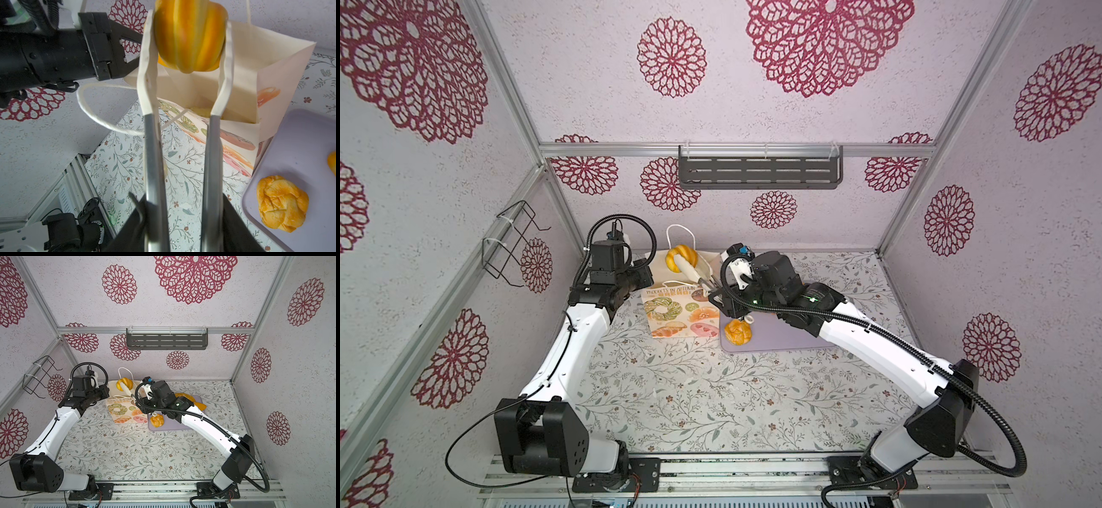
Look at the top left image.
> Left or right of the claw is the lilac tray located at (x=317, y=137)?
right
> Is the knotted bun located at (x=281, y=203) right of the gripper or left of it?
right
> From the tips of the fingers, how far is it to the ridged golden bread located at (x=188, y=32) in m? Number only.
0.106
> If the hand keeps moving straight where it points, how far until the fingertips are level with the lilac tray located at (x=317, y=137) in m? Number only.
0.205
> Distance from the jaw tips to the knotted bun located at (x=281, y=203) along the approach axis in m? Number only.
0.110
